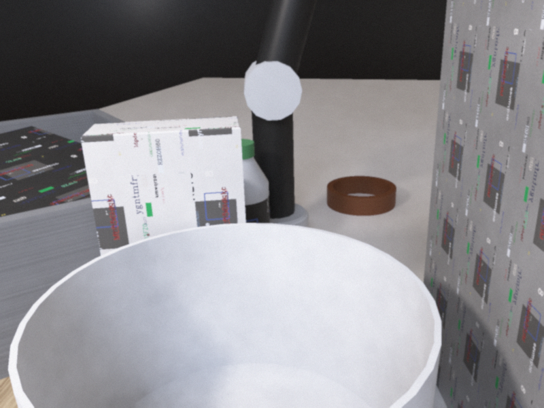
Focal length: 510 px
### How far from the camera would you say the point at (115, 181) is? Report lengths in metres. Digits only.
0.328

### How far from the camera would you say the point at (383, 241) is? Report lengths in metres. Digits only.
0.579

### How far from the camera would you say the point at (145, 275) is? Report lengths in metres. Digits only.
0.331

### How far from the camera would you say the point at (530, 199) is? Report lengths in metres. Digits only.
0.221

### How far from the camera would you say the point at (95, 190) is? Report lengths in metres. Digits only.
0.329

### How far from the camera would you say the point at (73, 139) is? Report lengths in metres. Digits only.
0.734

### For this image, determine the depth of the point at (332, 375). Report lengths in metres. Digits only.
0.358

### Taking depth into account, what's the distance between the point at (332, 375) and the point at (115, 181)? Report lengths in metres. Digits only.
0.199

